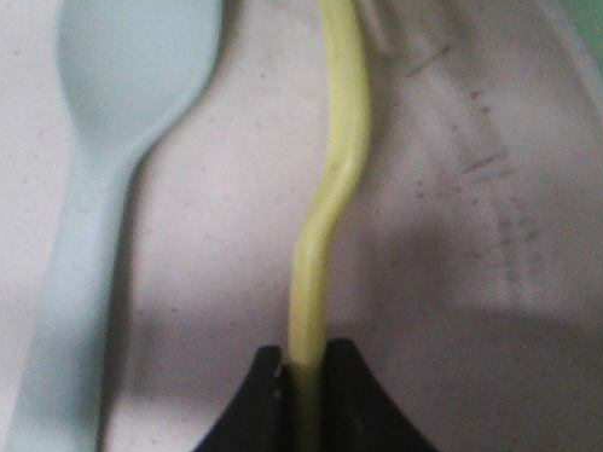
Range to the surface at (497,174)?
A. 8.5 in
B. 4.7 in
B
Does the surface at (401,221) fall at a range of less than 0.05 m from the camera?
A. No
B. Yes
A
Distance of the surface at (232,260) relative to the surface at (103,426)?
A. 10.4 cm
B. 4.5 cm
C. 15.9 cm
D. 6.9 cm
B
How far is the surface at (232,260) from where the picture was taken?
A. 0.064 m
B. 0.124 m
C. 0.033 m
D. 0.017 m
B
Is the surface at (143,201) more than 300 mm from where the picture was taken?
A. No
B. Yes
A
